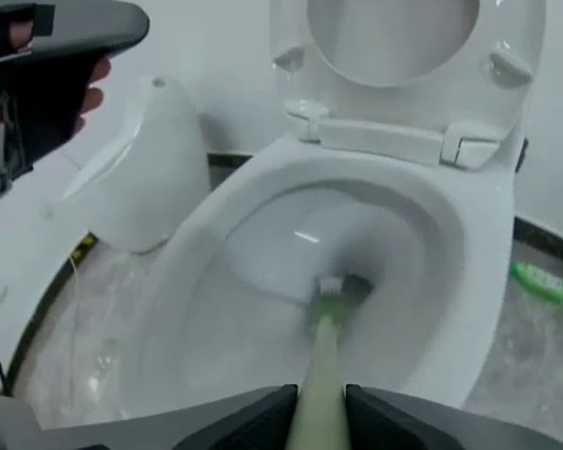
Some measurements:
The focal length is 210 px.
Prompt: Between the spot at (372, 436) and the spot at (502, 399), what's closest to the camera?
Response: the spot at (372, 436)

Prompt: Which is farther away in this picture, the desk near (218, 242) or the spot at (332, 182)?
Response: no desk in this image

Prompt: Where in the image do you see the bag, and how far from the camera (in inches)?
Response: not in view

Prompt: What's the 3D distance the spot at (162, 203) to the white ceramic toilet bowl near (203, 233)?
Response: 29.7 in

Prompt: What depth would a depth sensor at the camera report for the spot at (200, 150)?
Response: 38.1 in

